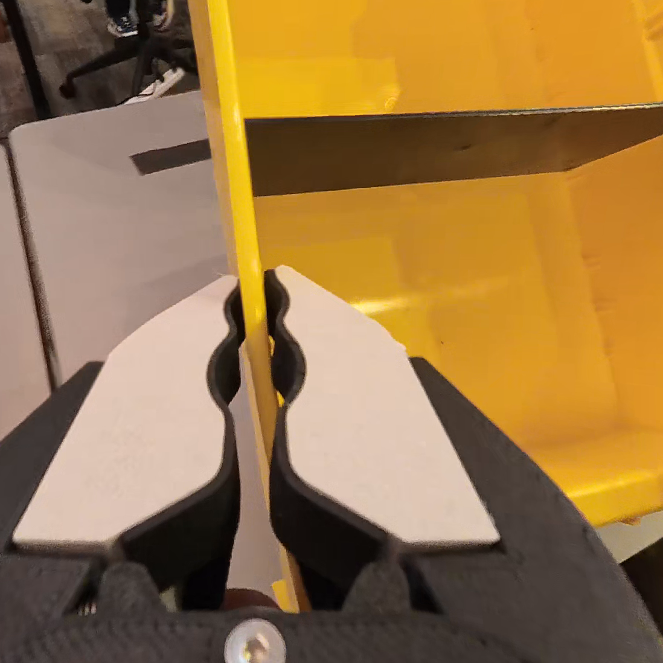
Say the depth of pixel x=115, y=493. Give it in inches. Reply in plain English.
In this image, the depth of pixel x=115, y=493 is roughly 2.6 inches.
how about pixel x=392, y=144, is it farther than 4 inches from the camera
Yes
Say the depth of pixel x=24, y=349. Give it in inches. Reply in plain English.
Pixel x=24, y=349 appears at a camera distance of 16.6 inches.
